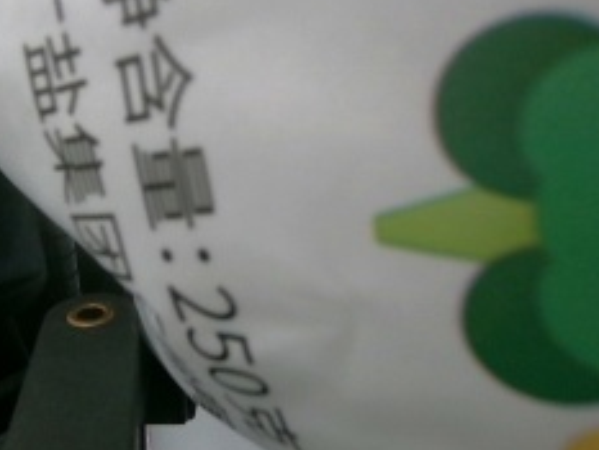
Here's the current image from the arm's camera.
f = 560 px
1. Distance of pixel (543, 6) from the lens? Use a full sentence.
The estimated depth of pixel (543, 6) from the camera is 1.7 in.
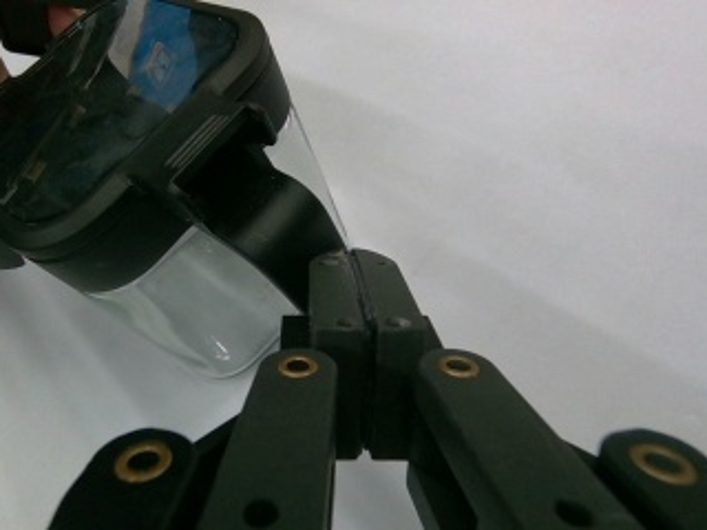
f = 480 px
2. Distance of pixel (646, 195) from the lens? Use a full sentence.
The estimated depth of pixel (646, 195) from the camera is 6.3 in.
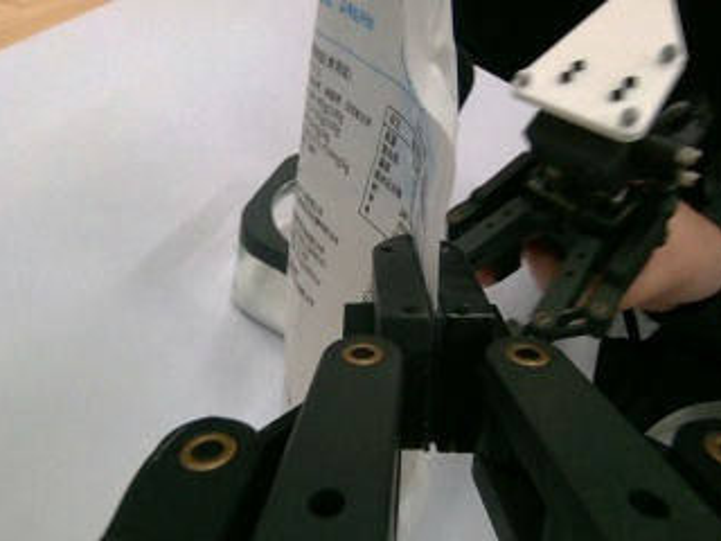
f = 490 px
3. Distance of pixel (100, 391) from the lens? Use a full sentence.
The estimated depth of pixel (100, 391) from the camera is 10.2 in.
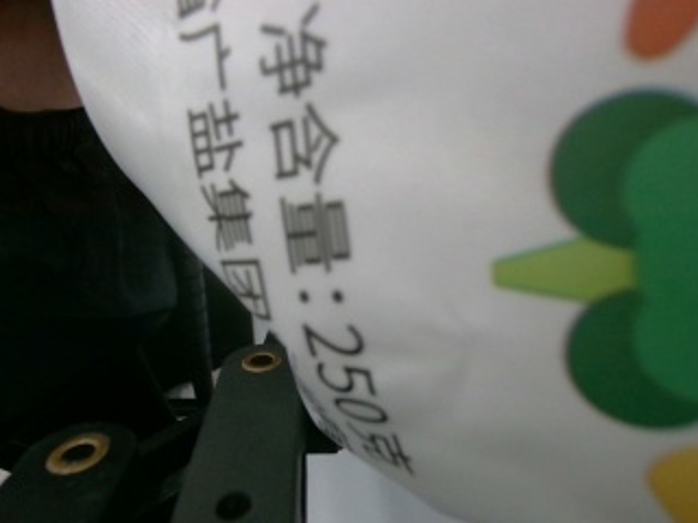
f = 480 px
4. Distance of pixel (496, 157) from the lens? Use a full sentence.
The estimated depth of pixel (496, 157) from the camera is 2.1 in.
